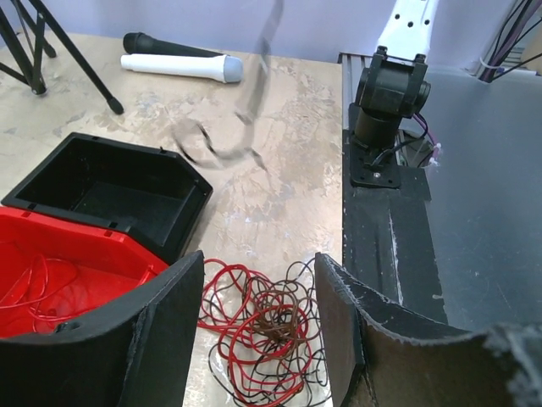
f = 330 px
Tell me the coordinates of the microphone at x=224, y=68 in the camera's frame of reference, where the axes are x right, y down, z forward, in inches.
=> -3.7, -9.9, 23.6
